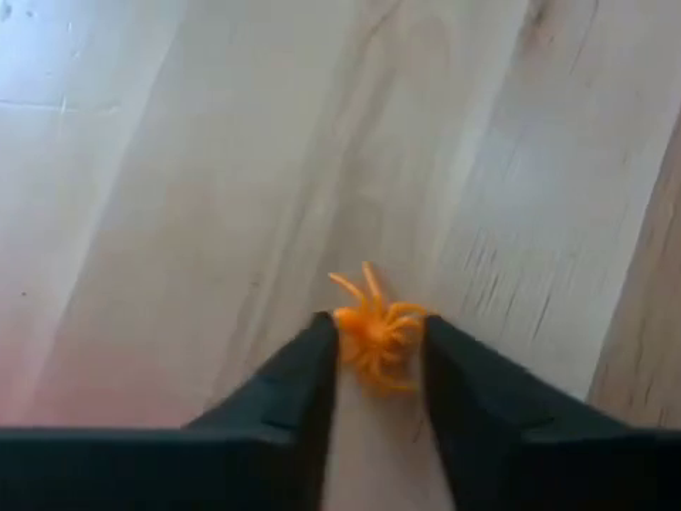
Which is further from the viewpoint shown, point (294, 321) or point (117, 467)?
point (294, 321)

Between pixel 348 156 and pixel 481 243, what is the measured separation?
0.04 meters

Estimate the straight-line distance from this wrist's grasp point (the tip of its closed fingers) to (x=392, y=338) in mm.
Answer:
2

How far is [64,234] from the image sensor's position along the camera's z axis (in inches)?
4.93

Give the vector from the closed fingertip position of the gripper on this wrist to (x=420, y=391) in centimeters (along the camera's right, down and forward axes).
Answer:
(0.9, 1.3, 0.1)

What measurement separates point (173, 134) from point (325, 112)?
42 millimetres

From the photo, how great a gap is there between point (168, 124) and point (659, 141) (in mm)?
127

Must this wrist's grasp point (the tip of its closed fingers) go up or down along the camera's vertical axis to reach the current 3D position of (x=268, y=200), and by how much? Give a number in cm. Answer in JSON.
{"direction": "up", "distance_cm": 3.4}

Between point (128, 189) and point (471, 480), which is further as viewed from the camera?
point (128, 189)

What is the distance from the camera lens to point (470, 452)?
0.249 feet

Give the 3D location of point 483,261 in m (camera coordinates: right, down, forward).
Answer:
(0.035, 0.002, 0.114)

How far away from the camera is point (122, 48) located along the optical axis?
0.425ft

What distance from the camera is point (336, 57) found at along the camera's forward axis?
0.12m

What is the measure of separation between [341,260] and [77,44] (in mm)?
98

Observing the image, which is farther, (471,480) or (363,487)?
(363,487)

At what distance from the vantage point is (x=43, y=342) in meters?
0.12

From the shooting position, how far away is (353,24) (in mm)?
123

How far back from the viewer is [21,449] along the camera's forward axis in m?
0.03

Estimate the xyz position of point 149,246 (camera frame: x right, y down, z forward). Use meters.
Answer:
(-0.051, -0.002, 0.122)

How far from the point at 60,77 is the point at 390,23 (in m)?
0.09

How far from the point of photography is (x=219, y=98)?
0.410 ft

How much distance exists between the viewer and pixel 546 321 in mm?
111

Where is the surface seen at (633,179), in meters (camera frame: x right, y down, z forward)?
(0.072, -0.019, 0.112)

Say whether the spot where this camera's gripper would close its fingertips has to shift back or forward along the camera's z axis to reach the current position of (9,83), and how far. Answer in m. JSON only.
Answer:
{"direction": "forward", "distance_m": 0.023}

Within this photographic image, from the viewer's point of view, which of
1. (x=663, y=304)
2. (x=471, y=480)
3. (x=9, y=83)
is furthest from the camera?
(x=9, y=83)

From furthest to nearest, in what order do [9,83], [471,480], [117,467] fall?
1. [9,83]
2. [471,480]
3. [117,467]

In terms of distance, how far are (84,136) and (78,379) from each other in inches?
2.61
